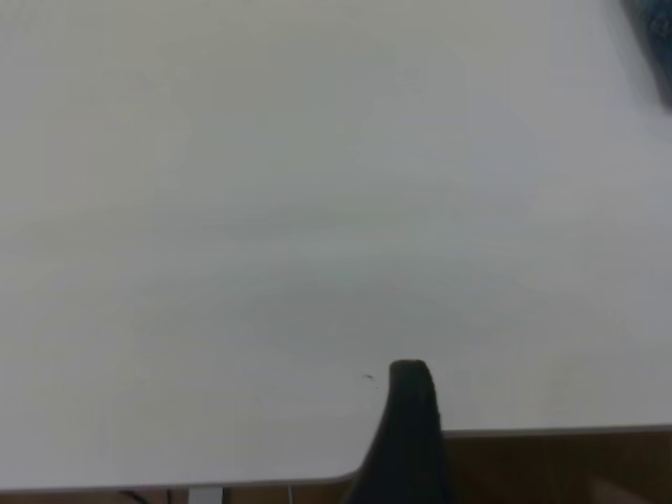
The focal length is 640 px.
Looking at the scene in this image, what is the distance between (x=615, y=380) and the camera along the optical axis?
0.40 meters

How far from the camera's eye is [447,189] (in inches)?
19.28

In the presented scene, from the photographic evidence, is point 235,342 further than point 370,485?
Yes

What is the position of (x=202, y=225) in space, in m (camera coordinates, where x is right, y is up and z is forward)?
(-0.105, 0.026, 0.479)

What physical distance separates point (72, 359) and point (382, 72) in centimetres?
33.5

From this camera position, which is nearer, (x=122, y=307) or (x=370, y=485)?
(x=370, y=485)

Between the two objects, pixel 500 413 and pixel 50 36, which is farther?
pixel 50 36

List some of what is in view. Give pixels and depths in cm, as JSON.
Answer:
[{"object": "pants", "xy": [656, 42], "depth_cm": 51.9}]

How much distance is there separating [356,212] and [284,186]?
6.1cm

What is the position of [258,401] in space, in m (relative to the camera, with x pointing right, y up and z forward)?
(-0.053, -0.090, 0.406)

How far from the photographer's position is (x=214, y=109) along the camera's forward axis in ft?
1.75

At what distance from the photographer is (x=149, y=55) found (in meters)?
0.56

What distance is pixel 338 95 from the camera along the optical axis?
0.54 metres

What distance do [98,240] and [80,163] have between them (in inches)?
3.03

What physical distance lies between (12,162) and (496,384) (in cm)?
40.3

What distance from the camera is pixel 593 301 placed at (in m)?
0.43

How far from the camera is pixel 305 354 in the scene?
42.2cm

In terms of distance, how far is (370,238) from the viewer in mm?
469
